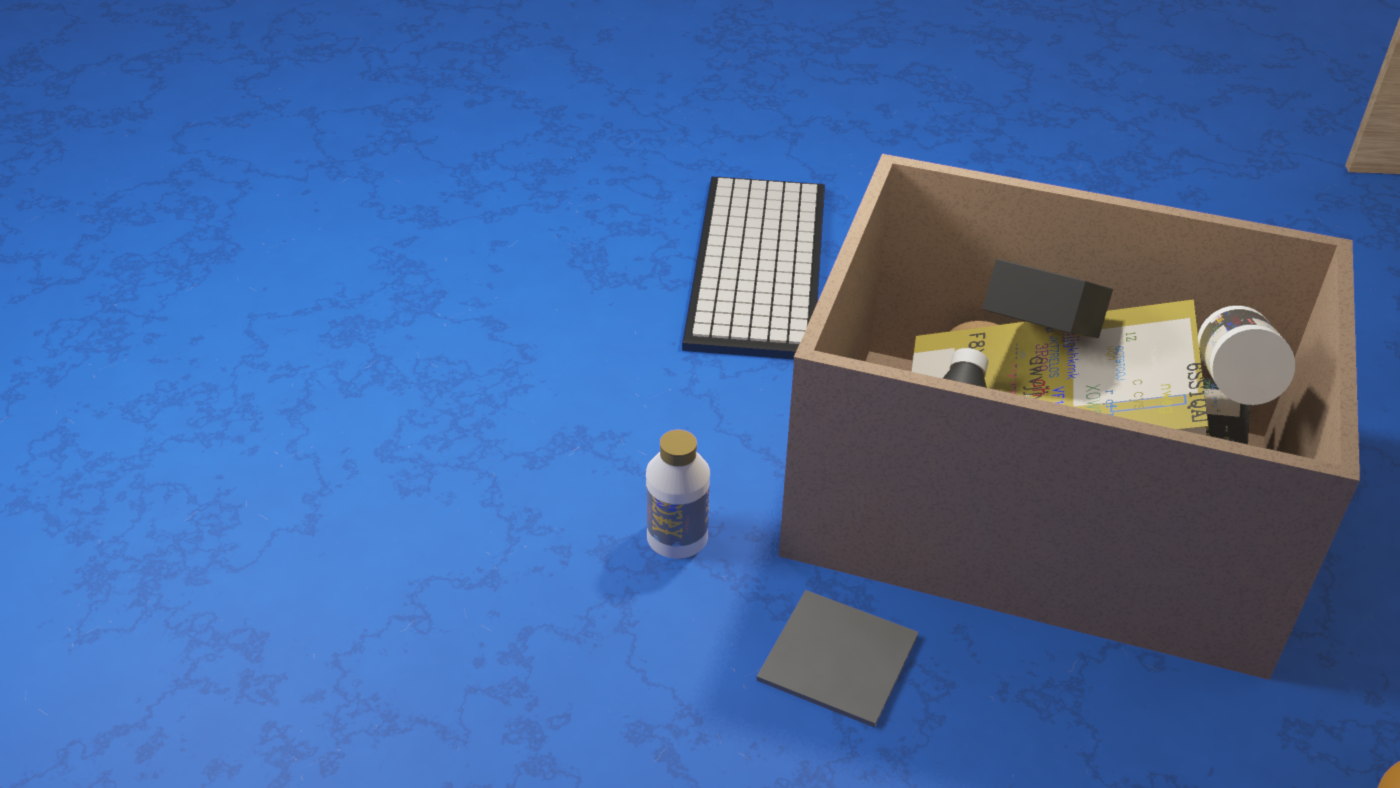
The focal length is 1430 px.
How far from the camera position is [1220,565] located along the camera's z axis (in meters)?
1.062

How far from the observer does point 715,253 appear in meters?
1.507

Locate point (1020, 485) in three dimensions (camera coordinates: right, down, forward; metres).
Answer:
(0.241, 0.069, 1.074)

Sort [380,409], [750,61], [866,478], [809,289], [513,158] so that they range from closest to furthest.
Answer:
1. [866,478]
2. [380,409]
3. [809,289]
4. [513,158]
5. [750,61]

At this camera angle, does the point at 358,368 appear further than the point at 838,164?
No

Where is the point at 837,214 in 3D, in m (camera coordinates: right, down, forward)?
(0.154, -0.201, 1.595)

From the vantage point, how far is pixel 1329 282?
118.2cm

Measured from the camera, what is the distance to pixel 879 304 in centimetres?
137.1

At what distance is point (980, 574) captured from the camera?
1147mm

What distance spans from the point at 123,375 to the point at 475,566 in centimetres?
43.6

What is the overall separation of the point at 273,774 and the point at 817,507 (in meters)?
0.461

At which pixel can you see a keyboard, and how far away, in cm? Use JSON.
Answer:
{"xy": [756, 268], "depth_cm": 149.3}

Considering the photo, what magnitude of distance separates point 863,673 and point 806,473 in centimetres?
16.2

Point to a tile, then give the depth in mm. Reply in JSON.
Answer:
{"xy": [838, 658], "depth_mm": 1122}

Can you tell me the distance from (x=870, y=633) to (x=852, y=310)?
0.277 meters

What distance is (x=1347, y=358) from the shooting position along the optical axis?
107.3 centimetres

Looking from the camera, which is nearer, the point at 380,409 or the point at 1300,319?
the point at 1300,319

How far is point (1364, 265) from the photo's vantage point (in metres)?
1.539

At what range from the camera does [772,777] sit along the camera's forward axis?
3.431 ft
